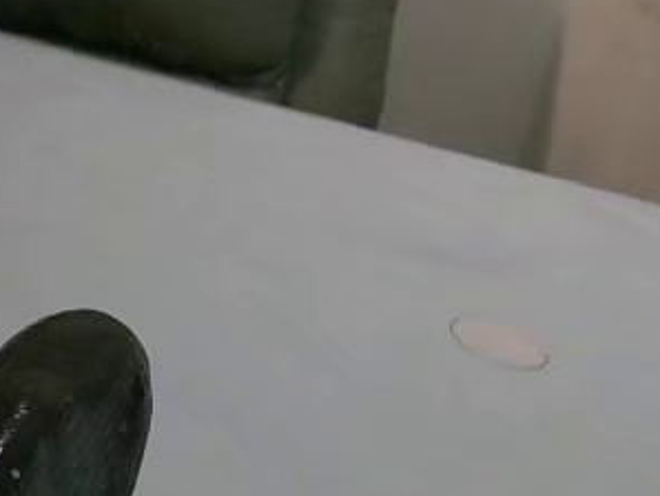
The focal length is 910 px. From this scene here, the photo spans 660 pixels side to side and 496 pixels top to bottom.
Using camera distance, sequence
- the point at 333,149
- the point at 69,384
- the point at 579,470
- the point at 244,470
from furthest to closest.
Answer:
1. the point at 333,149
2. the point at 579,470
3. the point at 244,470
4. the point at 69,384

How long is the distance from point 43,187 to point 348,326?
0.18 m

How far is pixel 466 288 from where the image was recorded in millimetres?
492

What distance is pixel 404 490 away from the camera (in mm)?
302

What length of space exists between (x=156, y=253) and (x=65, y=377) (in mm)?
352

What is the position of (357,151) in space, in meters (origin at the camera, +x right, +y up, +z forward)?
(0.023, 0.078, 0.738)

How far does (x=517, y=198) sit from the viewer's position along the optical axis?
28.58 inches

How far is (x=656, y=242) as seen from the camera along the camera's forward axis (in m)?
0.72

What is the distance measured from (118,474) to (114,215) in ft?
1.24

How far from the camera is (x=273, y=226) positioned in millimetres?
502

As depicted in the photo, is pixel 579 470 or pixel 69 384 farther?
pixel 579 470

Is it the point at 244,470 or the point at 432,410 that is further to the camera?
the point at 432,410

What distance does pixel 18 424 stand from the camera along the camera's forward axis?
71 millimetres

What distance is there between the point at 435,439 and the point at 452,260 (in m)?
0.20

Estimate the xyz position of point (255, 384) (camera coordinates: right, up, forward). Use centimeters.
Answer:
(-2.8, -5.2, 34.2)

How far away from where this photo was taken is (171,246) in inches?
17.24

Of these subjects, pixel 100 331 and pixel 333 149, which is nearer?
pixel 100 331

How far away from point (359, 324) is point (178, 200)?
146mm

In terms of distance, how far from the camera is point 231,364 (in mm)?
351

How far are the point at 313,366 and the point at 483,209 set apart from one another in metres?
0.33

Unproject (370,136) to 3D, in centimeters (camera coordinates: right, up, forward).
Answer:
(3.5, 9.4, 76.4)

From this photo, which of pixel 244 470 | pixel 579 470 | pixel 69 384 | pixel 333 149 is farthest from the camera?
pixel 333 149

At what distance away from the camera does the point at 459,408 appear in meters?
0.36
